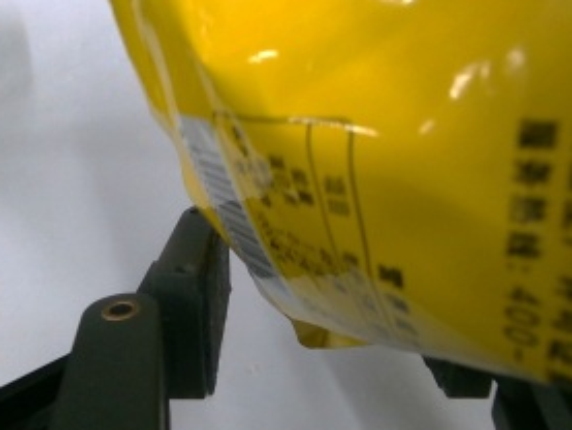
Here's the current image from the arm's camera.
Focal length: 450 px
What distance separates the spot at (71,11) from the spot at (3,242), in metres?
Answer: ~0.162 m.
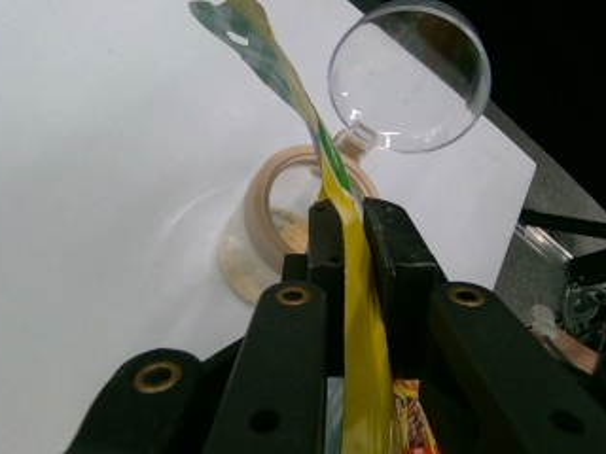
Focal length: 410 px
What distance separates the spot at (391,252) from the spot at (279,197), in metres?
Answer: ~0.243 m.
